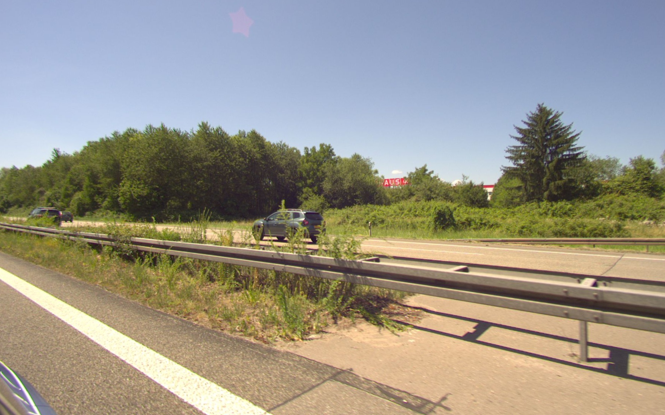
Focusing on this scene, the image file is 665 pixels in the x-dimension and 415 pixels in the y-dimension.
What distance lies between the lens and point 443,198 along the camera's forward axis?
196 ft

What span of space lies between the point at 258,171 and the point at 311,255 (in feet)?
209

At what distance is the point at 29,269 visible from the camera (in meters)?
9.34

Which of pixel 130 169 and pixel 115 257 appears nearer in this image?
pixel 115 257

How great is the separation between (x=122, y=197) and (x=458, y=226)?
178 ft

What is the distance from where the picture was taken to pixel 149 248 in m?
8.94

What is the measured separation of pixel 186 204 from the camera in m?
65.7

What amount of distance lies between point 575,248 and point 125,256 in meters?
19.4

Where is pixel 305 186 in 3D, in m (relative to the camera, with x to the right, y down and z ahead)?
(-5.84, -4.23, 79.43)

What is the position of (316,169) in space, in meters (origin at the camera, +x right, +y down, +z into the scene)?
(-3.44, -7.62, 77.68)

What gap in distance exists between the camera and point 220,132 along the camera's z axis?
71.2m

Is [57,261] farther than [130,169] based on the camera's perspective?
No

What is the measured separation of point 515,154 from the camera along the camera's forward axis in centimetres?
5364

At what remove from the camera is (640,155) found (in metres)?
51.6

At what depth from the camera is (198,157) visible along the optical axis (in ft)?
222

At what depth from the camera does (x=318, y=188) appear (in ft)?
252

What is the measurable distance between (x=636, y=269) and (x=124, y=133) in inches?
3344

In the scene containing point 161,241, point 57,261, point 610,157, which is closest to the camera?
point 161,241

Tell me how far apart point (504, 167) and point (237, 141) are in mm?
47943

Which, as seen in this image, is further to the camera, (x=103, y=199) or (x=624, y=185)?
(x=103, y=199)

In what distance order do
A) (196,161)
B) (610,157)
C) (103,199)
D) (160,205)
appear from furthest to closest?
1. (103,199)
2. (196,161)
3. (160,205)
4. (610,157)

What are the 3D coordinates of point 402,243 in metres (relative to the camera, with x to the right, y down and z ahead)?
(3.91, 1.95, 21.21)

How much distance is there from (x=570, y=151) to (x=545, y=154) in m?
2.92
